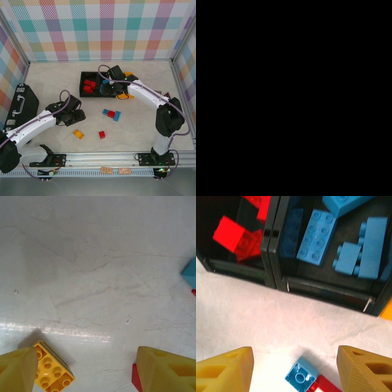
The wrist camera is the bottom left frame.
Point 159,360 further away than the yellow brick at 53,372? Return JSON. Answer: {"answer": false}
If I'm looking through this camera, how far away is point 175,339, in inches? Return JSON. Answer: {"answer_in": 9.8}
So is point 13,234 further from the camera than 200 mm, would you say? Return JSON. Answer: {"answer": false}
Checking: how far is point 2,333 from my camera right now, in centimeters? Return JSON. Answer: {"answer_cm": 15.5}
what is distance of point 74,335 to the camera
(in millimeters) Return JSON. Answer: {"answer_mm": 185}
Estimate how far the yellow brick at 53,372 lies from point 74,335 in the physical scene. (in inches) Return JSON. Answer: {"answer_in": 1.7}
